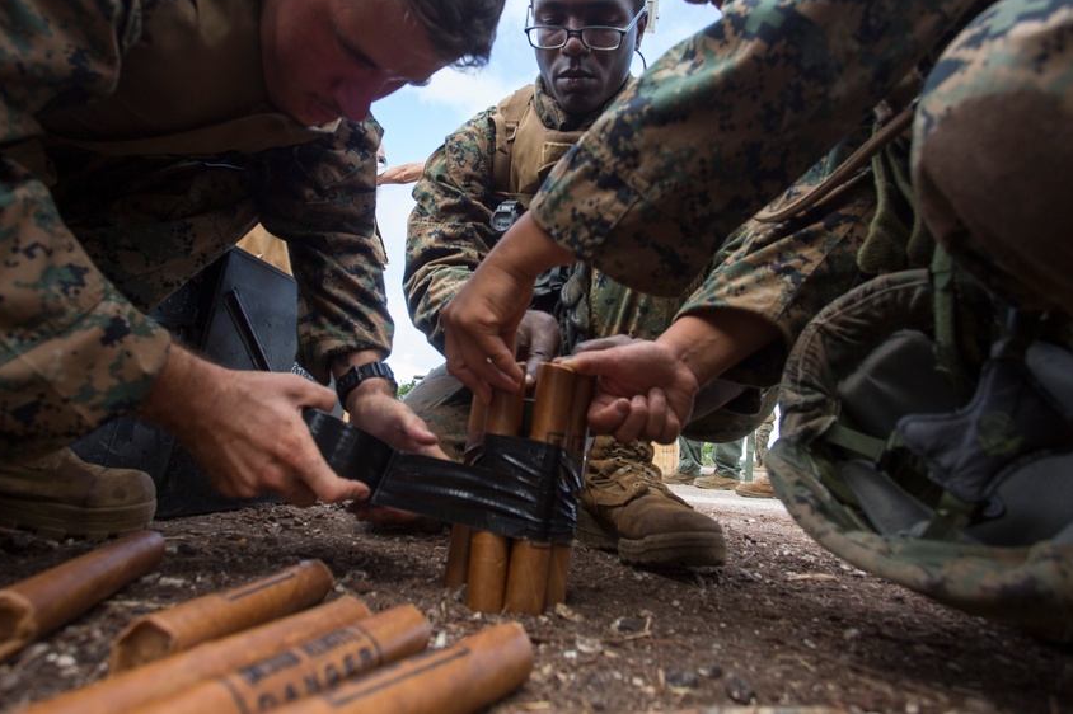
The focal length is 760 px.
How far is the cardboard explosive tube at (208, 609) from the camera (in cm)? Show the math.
Endpoints: (110, 652), (332, 575)
Physical span ≈ 13.5 cm
Apparent span = √((332 - 110)² + (652 - 575)²) = 235 px
Depth = focal length × physical span / apparent span = 760 × 13.5 / 235 = 43.7 cm
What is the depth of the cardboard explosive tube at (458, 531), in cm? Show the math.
Endpoints: (481, 399), (453, 590)
Physical span ≈ 16.0 cm
Apparent span = √((481 - 453)² + (590 - 399)²) = 193 px
Depth = focal length × physical span / apparent span = 760 × 16.0 / 193 = 63.0 cm
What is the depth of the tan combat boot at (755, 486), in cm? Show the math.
Endpoints: (734, 490), (774, 490)
Physical span ≈ 15.1 cm
Apparent span = 774 - 734 = 40 px
Depth = focal length × physical span / apparent span = 760 × 15.1 / 40 = 286.9 cm
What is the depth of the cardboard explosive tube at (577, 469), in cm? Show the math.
Endpoints: (586, 376), (554, 606)
Physical span ≈ 19.4 cm
Apparent span = √((586 - 554)² + (606 - 376)²) = 232 px
Depth = focal length × physical span / apparent span = 760 × 19.4 / 232 = 63.6 cm
